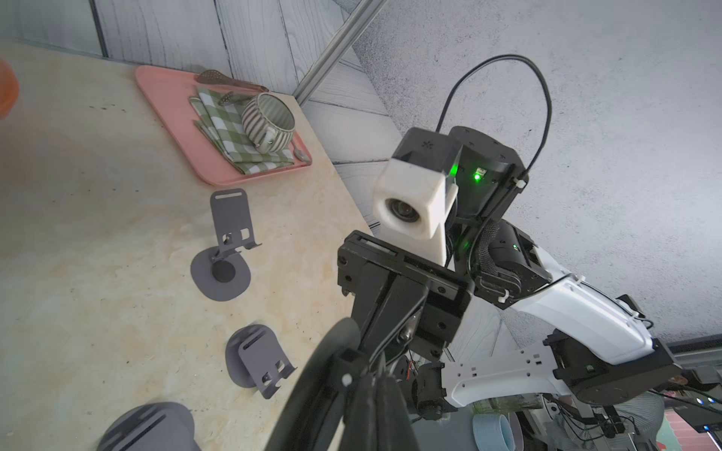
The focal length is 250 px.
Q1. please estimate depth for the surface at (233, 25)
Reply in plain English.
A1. Depth: 48.1 cm.

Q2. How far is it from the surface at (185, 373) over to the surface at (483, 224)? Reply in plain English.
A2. Just about 38.5 cm.

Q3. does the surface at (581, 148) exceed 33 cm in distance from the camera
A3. yes

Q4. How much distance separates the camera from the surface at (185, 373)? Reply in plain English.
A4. Its depth is about 31.8 cm.

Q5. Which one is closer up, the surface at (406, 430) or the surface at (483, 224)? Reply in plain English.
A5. The surface at (406, 430) is closer to the camera.

